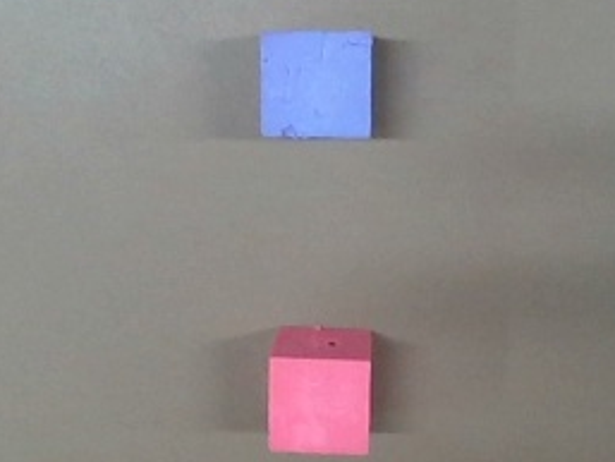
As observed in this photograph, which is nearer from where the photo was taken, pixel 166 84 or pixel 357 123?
pixel 357 123

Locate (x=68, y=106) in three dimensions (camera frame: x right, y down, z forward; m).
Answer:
(-0.149, -0.078, 0.583)

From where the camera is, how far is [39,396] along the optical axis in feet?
2.042

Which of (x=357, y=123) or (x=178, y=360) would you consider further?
(x=178, y=360)

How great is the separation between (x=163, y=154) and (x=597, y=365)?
0.308 meters

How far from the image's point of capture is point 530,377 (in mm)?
599

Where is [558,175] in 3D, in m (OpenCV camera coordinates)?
(0.157, -0.034, 0.573)

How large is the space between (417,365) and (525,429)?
8.3 cm

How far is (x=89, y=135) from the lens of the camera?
0.586 metres

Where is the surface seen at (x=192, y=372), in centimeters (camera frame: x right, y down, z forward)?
(-7.5, 9.2, 61.3)

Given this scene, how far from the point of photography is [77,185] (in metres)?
0.593

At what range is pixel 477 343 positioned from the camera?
59.7 centimetres

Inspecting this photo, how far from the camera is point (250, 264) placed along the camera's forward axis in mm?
596

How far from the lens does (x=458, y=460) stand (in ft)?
2.012

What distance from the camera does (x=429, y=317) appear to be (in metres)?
0.595

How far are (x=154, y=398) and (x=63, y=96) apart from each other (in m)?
0.204

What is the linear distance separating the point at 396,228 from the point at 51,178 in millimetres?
221

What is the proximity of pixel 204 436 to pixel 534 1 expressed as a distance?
0.350 m

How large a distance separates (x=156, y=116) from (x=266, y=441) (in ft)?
0.736

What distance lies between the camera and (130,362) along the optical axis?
2.013ft

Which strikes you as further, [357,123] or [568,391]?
[568,391]
